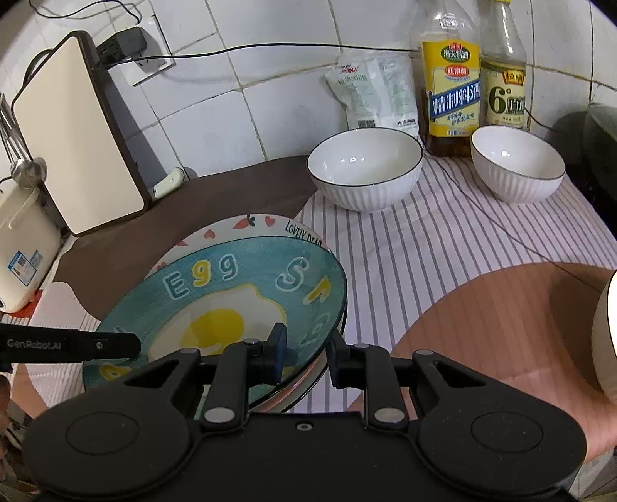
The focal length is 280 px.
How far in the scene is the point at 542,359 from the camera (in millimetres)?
157

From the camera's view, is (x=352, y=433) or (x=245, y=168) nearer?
(x=352, y=433)

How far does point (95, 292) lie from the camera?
34.8 cm

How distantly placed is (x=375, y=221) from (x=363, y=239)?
0.093ft

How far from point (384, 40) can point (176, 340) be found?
1.361ft

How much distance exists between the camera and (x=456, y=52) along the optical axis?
0.228m

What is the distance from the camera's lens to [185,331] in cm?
19.9

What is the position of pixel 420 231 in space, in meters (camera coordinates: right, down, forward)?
(0.115, -0.035, 0.268)

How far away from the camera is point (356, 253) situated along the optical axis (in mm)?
271

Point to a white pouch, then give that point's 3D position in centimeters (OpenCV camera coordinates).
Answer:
[372,95], at (8.8, -22.0, 31.5)

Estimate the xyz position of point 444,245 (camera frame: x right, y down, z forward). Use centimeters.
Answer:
(13.3, -2.1, 25.1)

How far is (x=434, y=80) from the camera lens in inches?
10.43

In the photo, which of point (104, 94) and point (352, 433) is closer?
point (352, 433)

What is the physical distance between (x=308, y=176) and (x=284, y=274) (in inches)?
8.38

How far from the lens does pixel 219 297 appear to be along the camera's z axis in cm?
22.0

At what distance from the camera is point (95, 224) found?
0.474 m

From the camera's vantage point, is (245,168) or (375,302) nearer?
(375,302)

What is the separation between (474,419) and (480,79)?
0.413 meters
